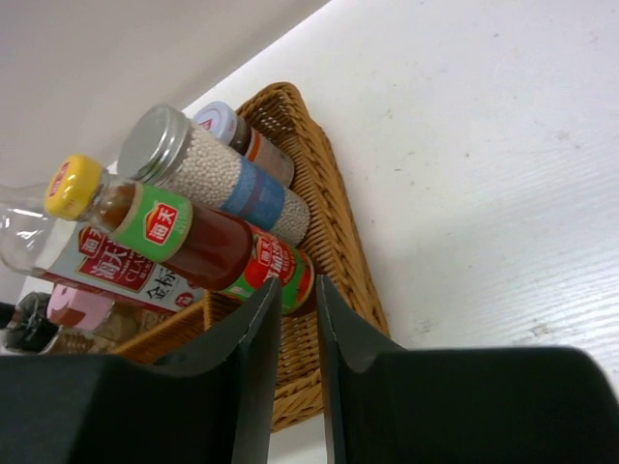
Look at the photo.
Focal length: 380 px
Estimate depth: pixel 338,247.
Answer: 0.246 m
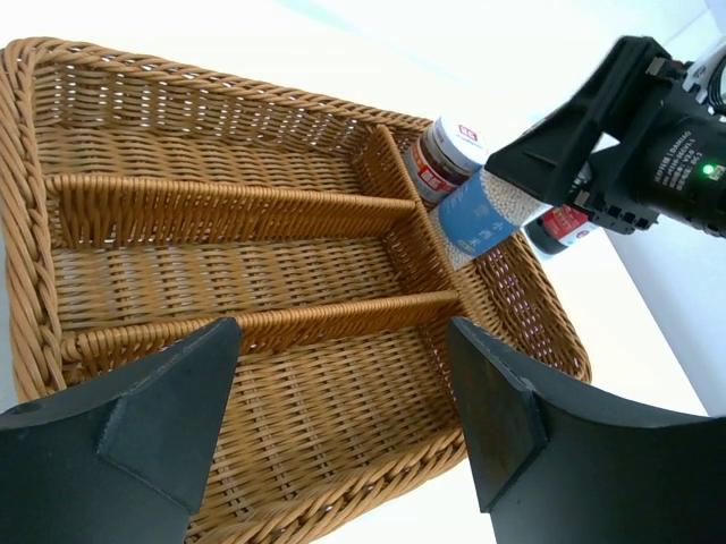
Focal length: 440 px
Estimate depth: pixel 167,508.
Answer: 0.095 m
